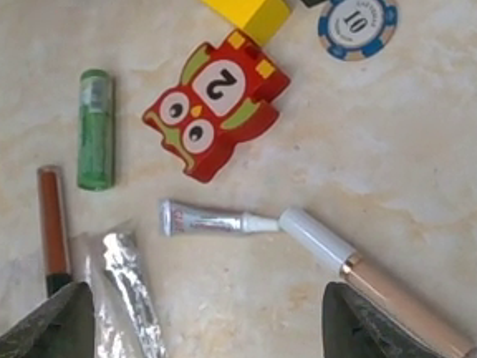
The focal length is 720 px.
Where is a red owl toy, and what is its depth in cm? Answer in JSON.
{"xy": [209, 113], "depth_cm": 36.1}
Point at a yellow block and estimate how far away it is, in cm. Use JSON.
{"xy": [244, 0], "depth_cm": 36.0}
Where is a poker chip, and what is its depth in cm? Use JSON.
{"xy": [360, 14], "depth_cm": 35.1}
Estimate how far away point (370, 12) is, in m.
0.349
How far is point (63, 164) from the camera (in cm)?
42.3
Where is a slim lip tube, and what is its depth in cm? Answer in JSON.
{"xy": [390, 287], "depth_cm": 30.7}
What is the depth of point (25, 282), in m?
0.415
